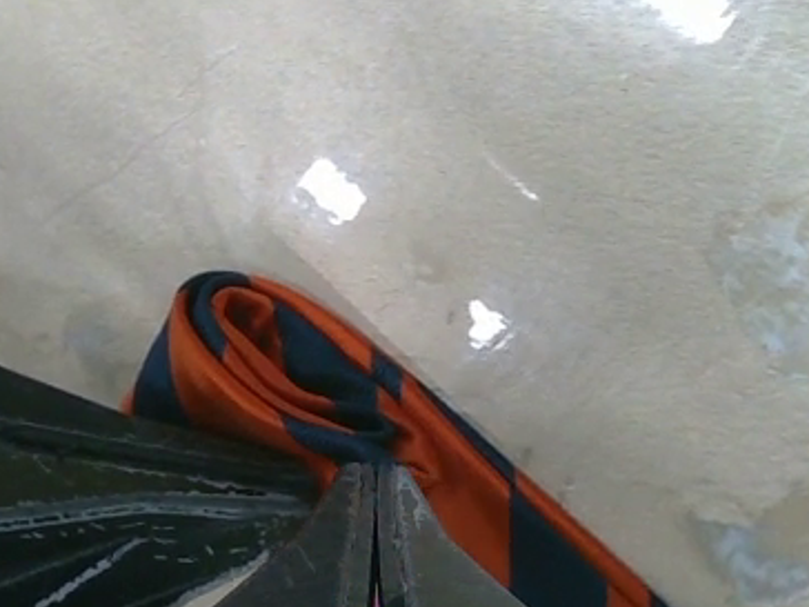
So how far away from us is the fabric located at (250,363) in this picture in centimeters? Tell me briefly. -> 17.0 cm or so.
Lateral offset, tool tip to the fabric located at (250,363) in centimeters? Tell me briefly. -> Best guess: 2.5 cm to the left.
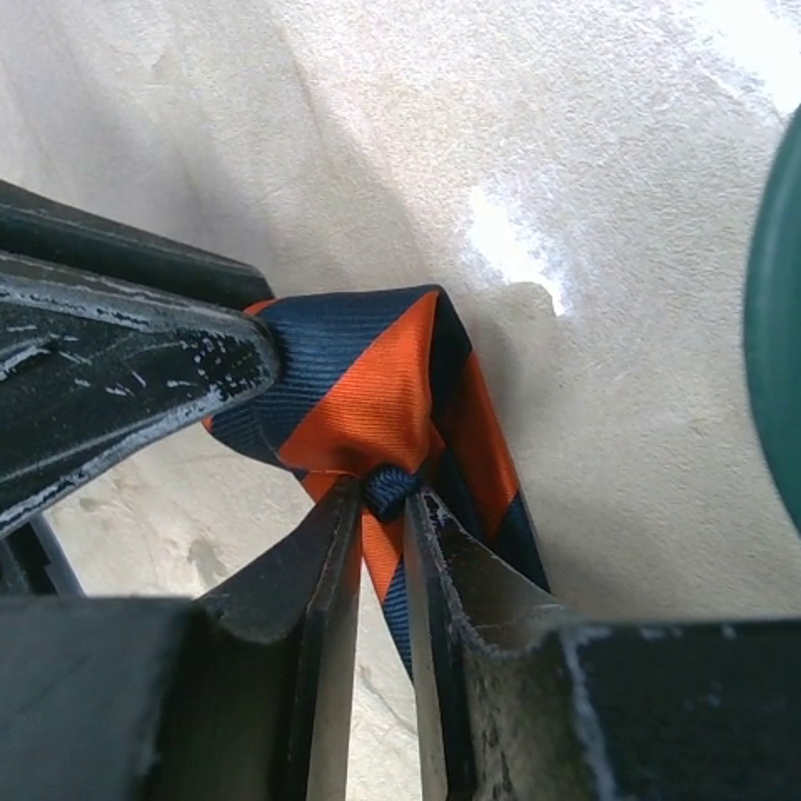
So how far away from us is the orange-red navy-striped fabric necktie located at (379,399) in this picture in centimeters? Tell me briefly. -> 13.0 cm or so.
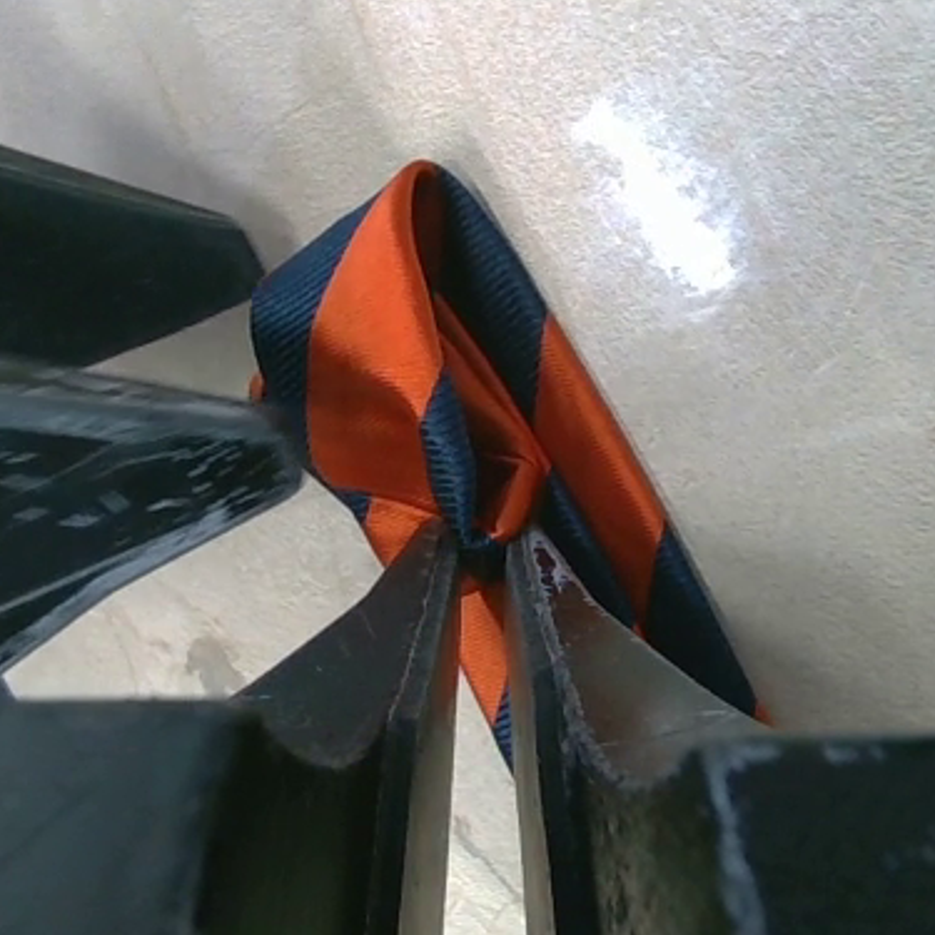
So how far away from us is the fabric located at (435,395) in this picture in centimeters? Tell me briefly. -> 13.3 cm or so.
